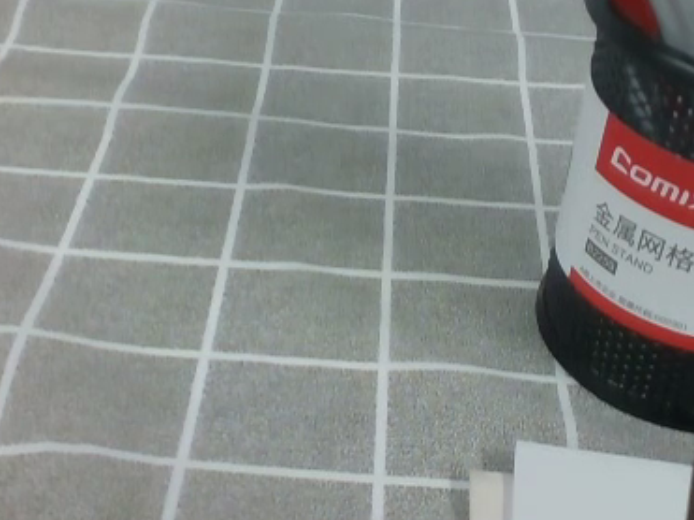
### How far is the spot at pixel x=401, y=352 to the spot at pixel x=511, y=72?
A. 0.091 meters
B. 0.051 meters
C. 0.162 meters
C

### The spot at pixel x=539, y=515 and the spot at pixel x=487, y=128: which is further from the camera?
A. the spot at pixel x=539, y=515
B. the spot at pixel x=487, y=128
B

### please estimate depth for the spot at pixel x=599, y=320
A. 0.292 meters
B. 0.205 meters
A

### Compute the depth of the spot at pixel x=453, y=103 in camera coordinates.
A. 2.567 meters
B. 0.761 meters
C. 1.398 meters
D. 0.415 meters
D

### Estimate the camera's range to the spot at pixel x=511, y=72.
A. 0.169 meters
B. 0.695 meters
C. 0.271 meters
D. 0.434 meters
D

### Can you measure the spot at pixel x=539, y=515 to the spot at pixel x=487, y=128?
A. 0.173 meters
B. 0.096 meters
A

